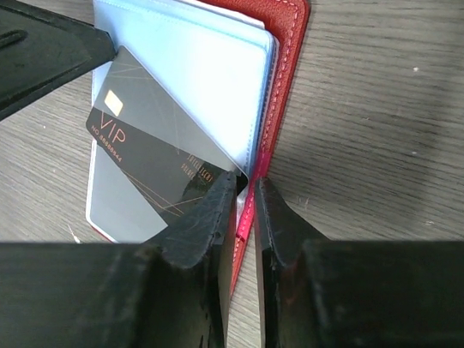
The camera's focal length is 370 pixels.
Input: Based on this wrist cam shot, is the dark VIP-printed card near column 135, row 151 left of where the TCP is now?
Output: yes
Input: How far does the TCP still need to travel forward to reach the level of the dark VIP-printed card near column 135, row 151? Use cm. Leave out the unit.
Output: 2.9
